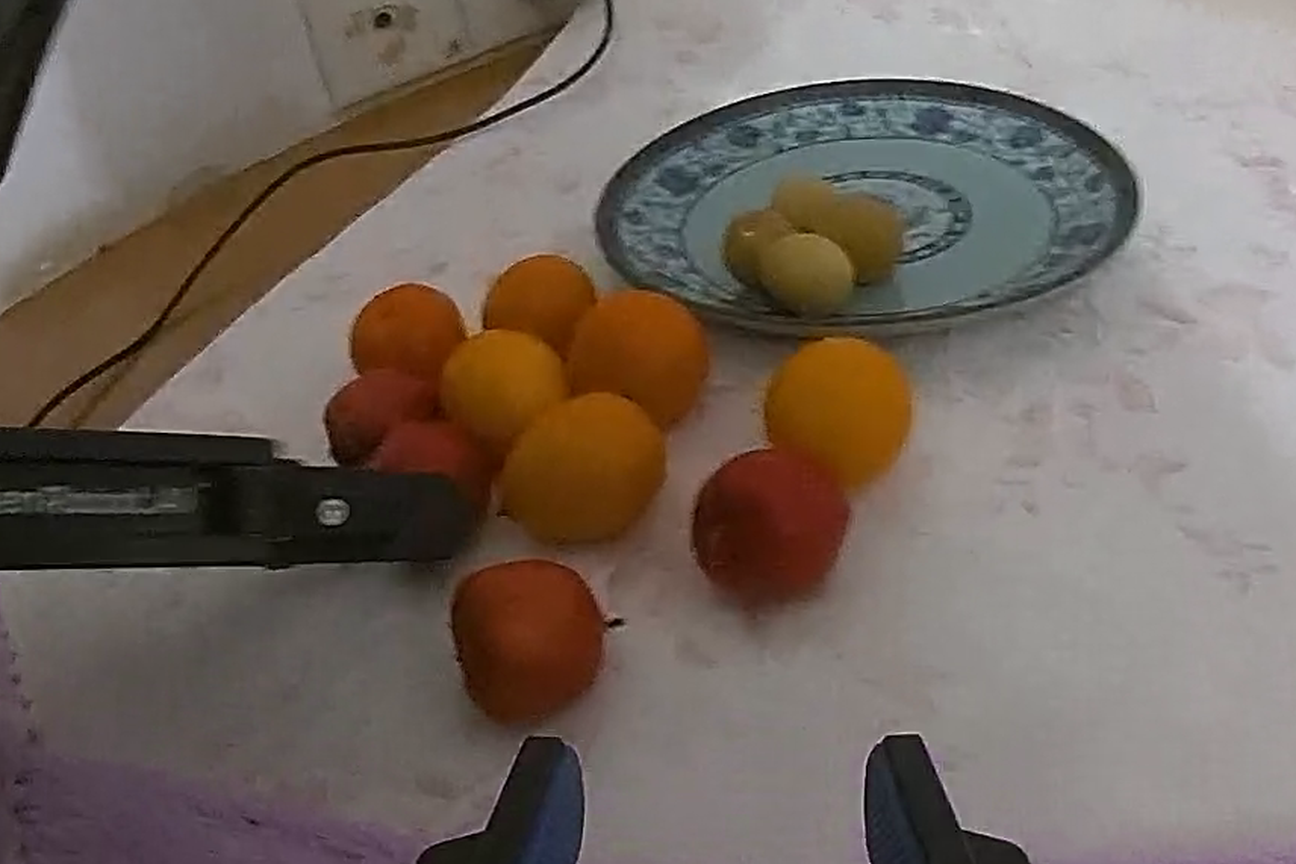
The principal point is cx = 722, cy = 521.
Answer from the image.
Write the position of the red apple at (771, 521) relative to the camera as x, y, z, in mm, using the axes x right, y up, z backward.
(9, 0, -181)
